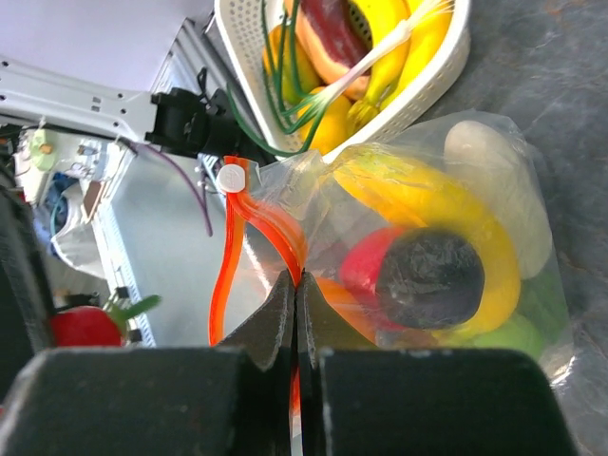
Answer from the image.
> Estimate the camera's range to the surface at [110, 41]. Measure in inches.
27.2 in
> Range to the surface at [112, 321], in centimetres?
15.9 cm
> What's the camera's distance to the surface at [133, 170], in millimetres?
841 mm
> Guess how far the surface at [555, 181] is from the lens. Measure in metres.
0.313 m
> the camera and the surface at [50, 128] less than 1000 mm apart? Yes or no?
yes
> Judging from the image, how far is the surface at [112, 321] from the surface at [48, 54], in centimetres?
71.5 cm
